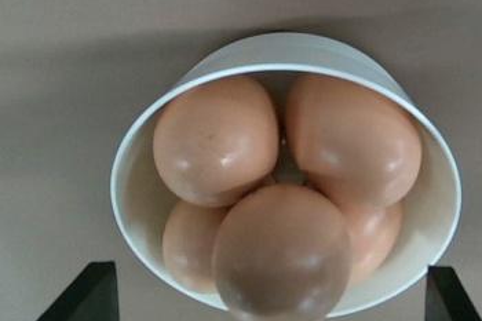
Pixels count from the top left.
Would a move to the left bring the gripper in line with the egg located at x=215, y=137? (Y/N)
Y
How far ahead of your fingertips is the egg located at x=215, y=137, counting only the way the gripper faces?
Still 0.7 centimetres.
